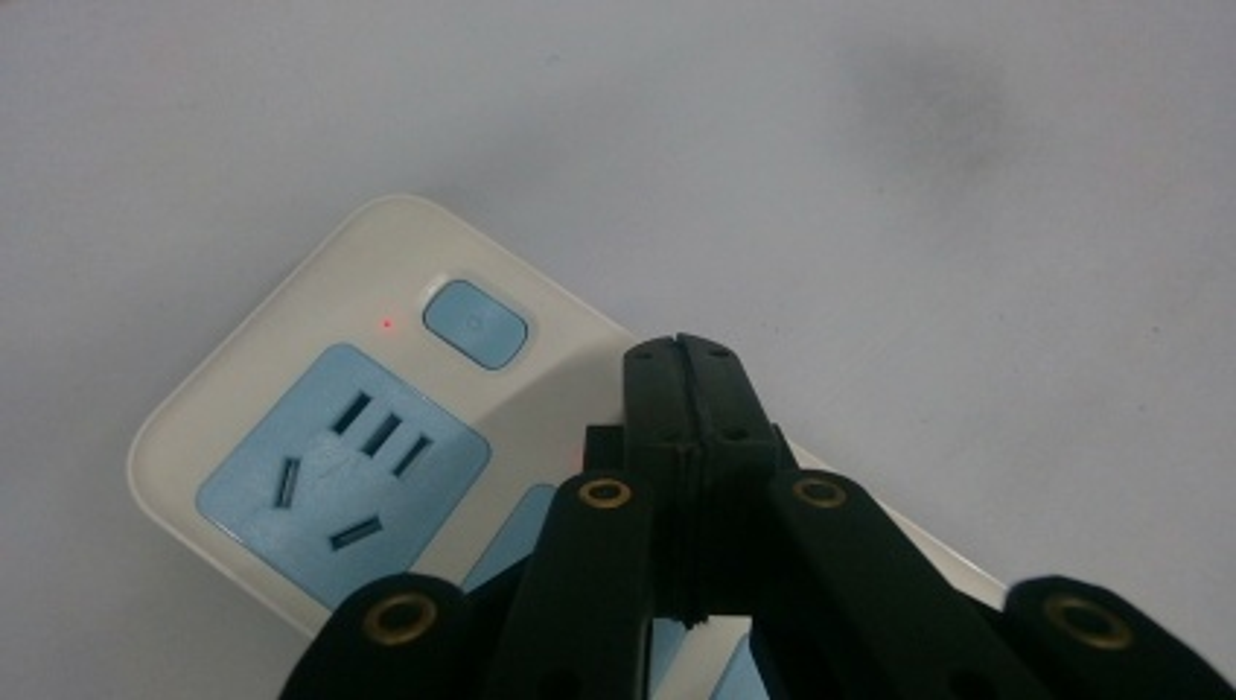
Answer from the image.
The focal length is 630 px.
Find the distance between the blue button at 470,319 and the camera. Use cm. 11.3 centimetres or so.
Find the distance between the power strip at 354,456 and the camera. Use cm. 10.2 centimetres or so.
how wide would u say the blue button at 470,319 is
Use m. Probably around 0.010 metres.
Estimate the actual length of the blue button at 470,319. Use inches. It comes to about 0.7 inches.
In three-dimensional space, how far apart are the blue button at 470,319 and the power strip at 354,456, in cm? 3.0 centimetres
